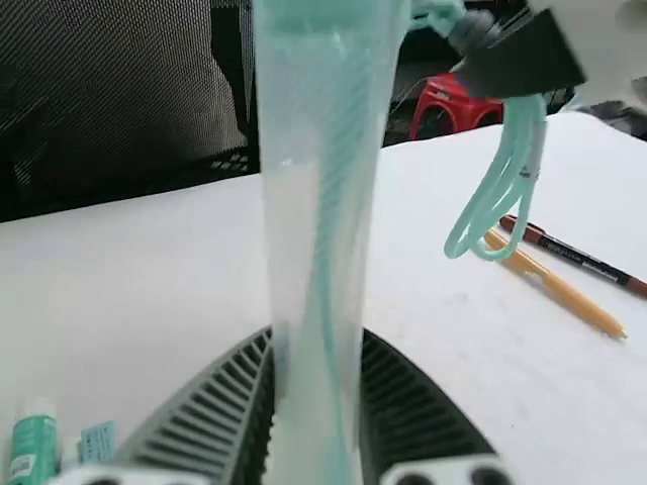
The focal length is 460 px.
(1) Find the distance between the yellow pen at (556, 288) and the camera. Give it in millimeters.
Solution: 350 mm
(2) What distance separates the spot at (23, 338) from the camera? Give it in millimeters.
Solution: 309 mm
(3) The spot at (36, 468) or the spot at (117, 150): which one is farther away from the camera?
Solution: the spot at (117, 150)
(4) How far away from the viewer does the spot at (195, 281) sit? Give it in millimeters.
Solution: 359 mm
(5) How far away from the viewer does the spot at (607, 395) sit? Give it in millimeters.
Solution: 278 mm
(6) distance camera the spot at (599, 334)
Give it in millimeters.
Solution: 319 mm
